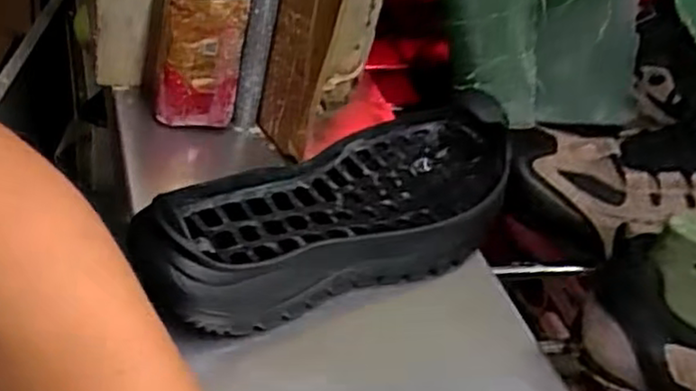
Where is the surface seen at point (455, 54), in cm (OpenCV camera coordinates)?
(7.9, -11.5, 62.0)

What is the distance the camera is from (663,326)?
0.47m

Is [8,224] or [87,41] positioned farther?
[87,41]

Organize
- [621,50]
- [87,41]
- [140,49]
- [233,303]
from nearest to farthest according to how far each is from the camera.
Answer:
[233,303]
[140,49]
[621,50]
[87,41]

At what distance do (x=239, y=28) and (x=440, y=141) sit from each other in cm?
17.8

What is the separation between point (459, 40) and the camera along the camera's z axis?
1.982 feet

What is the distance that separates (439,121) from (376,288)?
0.543 ft

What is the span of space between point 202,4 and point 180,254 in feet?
0.66

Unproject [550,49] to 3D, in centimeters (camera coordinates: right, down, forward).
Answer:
(15.3, -11.9, 63.5)

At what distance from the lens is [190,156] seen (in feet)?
1.83

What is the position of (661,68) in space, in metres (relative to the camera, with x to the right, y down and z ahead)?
(0.231, -0.099, 0.634)

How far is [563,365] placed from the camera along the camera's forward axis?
0.52m

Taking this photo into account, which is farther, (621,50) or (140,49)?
(621,50)

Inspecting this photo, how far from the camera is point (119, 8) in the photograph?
519 millimetres

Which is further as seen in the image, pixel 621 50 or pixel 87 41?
pixel 87 41

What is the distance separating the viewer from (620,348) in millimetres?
492

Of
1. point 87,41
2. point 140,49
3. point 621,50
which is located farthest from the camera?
point 87,41

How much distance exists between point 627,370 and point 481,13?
276mm

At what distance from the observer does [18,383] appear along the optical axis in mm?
227

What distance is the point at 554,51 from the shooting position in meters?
0.64

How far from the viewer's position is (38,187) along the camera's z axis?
25.5cm

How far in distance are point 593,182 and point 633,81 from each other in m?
0.12

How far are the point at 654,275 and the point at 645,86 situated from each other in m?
0.23
